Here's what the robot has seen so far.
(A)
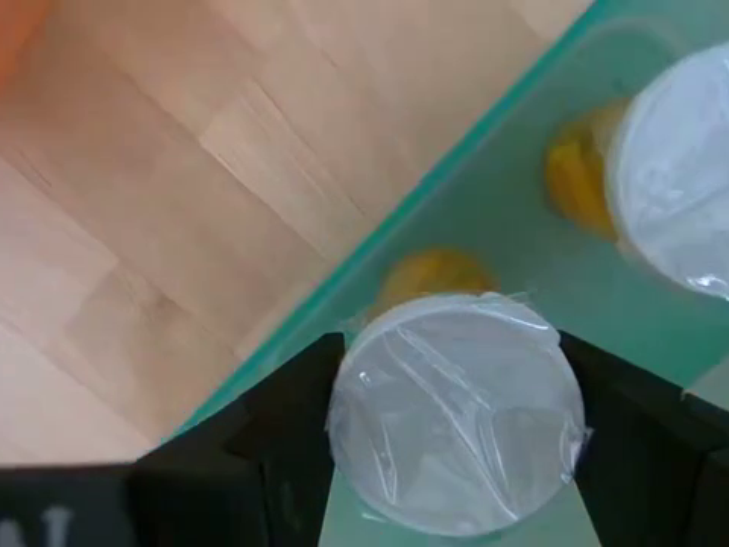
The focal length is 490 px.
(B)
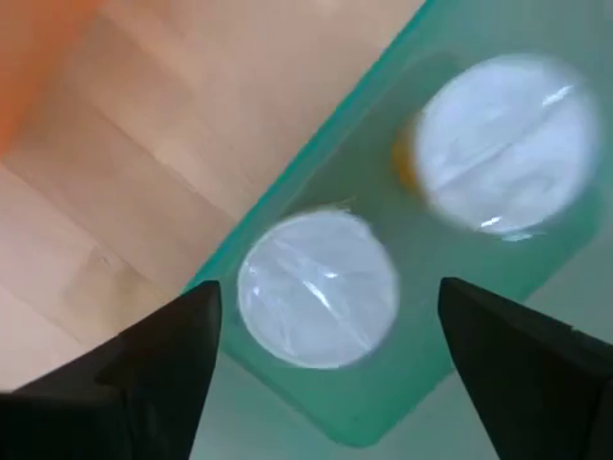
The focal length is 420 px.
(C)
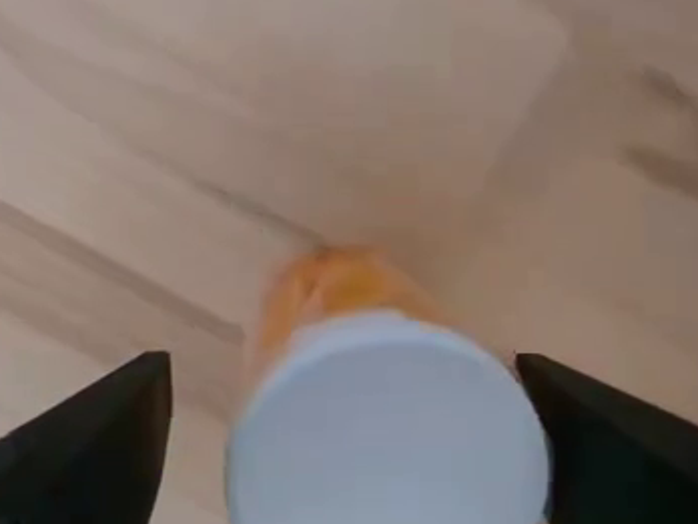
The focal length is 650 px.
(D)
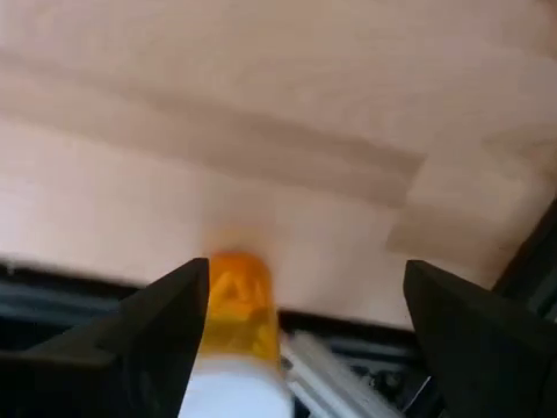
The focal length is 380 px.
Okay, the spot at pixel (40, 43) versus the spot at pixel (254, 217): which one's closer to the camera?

the spot at pixel (40, 43)

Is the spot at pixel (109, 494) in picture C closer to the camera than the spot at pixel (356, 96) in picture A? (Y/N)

Y

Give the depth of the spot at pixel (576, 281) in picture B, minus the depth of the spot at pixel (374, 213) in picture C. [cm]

3.6 centimeters

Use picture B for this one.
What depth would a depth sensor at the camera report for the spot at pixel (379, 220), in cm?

~18.7 centimeters

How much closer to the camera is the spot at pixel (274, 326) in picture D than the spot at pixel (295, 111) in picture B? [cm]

2.7 centimeters

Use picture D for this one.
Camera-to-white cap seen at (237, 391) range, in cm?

~12.5 centimeters

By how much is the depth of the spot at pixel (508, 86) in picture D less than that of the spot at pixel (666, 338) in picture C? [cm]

2.3 centimeters

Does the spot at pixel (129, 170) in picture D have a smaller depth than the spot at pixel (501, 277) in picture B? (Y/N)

Y

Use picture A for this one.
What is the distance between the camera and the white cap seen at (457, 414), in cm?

~8.3 centimeters

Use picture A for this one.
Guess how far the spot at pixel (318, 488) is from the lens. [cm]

~8.4 centimeters

